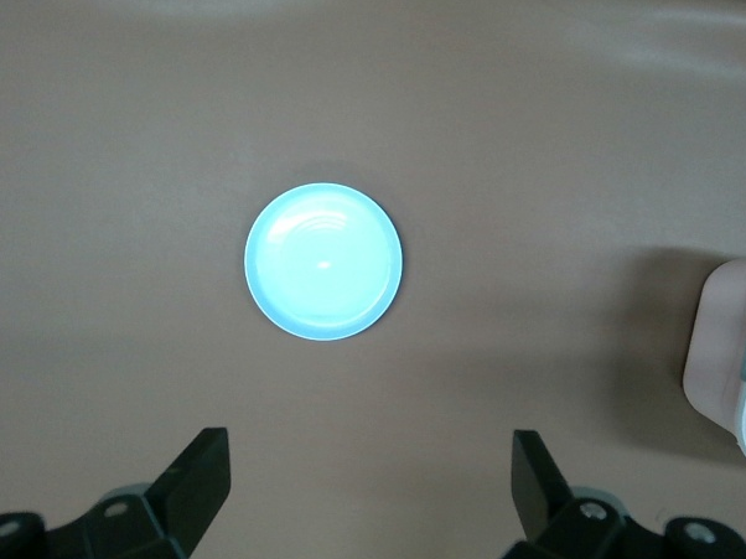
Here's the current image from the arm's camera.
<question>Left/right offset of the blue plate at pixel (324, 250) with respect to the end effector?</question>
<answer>Left 82 millimetres</answer>
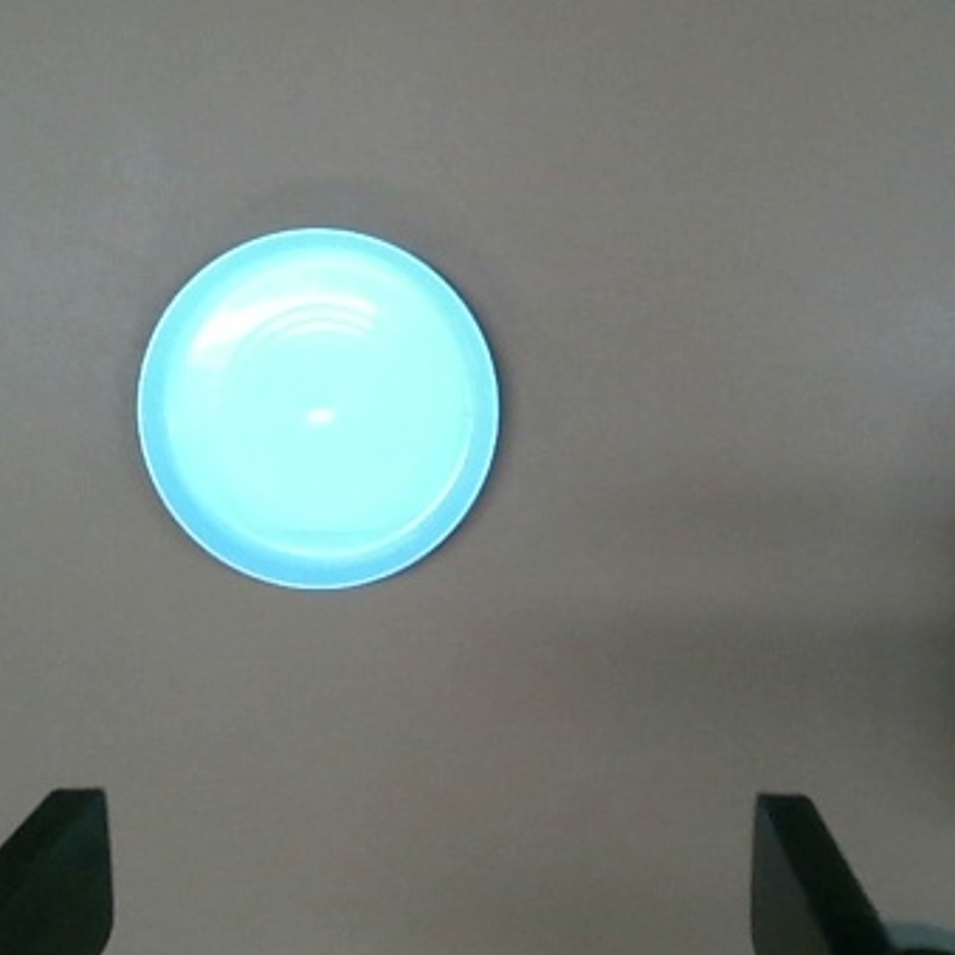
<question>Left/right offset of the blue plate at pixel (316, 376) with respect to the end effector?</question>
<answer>Left 86 millimetres</answer>
